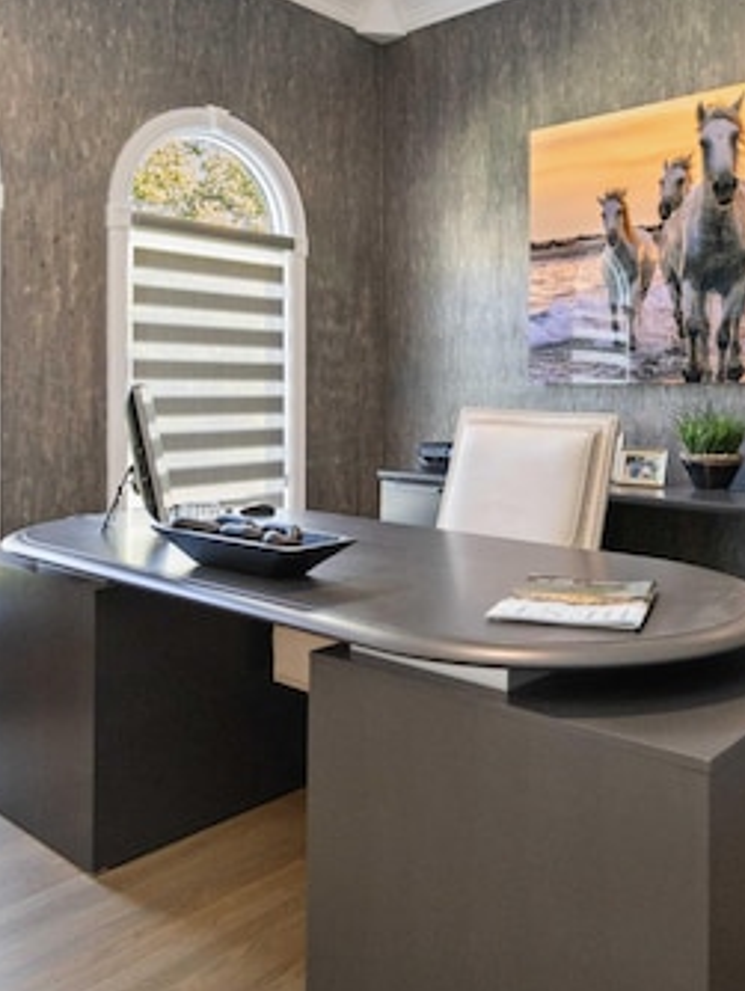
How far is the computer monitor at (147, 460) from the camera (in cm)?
208.6
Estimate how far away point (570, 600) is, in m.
1.529
